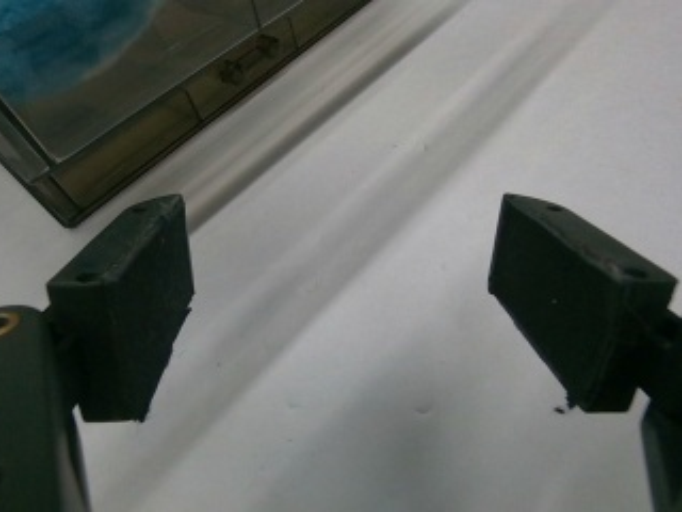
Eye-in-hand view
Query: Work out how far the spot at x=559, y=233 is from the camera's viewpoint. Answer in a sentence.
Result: The camera is 9.1 cm from the spot at x=559, y=233.
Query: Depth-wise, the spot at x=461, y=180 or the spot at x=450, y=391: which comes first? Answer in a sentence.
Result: Pretty sure it's the spot at x=450, y=391.
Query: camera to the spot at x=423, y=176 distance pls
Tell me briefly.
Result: Roughly 18.7 cm.
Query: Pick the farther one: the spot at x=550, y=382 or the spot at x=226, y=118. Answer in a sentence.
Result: The spot at x=226, y=118 is deeper.
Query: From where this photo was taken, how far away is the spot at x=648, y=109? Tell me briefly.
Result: Close to 18.7 cm.
